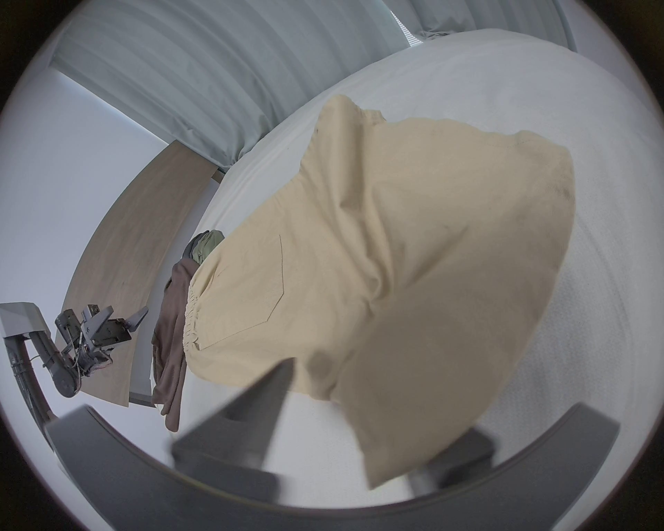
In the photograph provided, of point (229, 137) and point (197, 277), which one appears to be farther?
point (229, 137)

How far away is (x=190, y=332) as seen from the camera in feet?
0.774

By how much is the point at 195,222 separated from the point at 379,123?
1.098 meters

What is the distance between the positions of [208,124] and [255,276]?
4.276 ft

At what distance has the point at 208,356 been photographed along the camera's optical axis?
0.189m

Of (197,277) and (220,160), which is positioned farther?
(220,160)

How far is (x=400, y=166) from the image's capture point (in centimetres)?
15.5

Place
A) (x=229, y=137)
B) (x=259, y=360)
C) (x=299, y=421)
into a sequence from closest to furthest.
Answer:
(x=299, y=421)
(x=259, y=360)
(x=229, y=137)

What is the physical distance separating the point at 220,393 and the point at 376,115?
0.443 meters

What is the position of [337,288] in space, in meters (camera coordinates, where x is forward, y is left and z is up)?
(0.143, -0.005, -0.018)

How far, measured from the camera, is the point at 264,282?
0.669 feet

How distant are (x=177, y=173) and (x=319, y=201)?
1.240 metres

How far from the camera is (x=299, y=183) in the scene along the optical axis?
0.788 feet

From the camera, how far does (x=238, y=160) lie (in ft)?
3.492

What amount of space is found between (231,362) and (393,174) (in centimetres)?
25.6

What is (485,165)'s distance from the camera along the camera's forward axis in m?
0.100

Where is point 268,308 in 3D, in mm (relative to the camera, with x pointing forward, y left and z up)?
(180, 66, -44)

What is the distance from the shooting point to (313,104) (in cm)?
61.7

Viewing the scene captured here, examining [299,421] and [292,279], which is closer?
[299,421]

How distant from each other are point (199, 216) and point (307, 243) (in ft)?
3.566

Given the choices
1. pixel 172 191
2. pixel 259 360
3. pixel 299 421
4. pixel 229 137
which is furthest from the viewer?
pixel 229 137

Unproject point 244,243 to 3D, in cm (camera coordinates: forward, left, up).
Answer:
(26.4, 13.7, 3.6)

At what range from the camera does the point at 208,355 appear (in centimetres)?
18.9
